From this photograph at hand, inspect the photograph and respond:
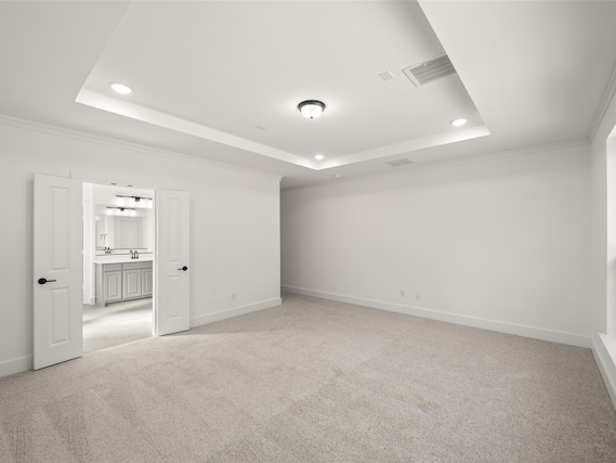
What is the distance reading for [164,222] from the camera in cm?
436

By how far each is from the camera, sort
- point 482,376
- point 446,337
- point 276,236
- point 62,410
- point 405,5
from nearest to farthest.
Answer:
point 405,5
point 62,410
point 482,376
point 446,337
point 276,236

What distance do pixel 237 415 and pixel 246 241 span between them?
3.52 m

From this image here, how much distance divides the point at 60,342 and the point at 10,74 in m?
2.73

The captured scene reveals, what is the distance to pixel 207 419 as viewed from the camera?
234cm

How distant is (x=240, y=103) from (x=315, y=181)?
3746mm

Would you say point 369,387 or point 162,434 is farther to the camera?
point 369,387

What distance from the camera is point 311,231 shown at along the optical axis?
7.18 m

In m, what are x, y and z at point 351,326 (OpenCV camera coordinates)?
(0.68, 1.50, 4.72)

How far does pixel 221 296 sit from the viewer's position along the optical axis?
16.9 feet

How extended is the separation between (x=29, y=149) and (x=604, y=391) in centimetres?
622

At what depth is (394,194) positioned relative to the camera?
571cm

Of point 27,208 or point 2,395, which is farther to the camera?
point 27,208

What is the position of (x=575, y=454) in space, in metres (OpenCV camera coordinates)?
(1.75, 1.46, 1.97)

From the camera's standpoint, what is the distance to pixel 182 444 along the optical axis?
6.76ft

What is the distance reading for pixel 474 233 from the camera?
4.77 meters

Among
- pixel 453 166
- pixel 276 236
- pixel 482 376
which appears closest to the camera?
pixel 482 376

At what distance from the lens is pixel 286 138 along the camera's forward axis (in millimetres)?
4343

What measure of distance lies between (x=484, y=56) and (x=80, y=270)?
180 inches

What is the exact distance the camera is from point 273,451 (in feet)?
6.51

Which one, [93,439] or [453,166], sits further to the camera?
[453,166]

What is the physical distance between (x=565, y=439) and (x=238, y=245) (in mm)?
4710

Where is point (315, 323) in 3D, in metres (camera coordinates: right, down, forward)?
(0.13, 1.50, 4.89)
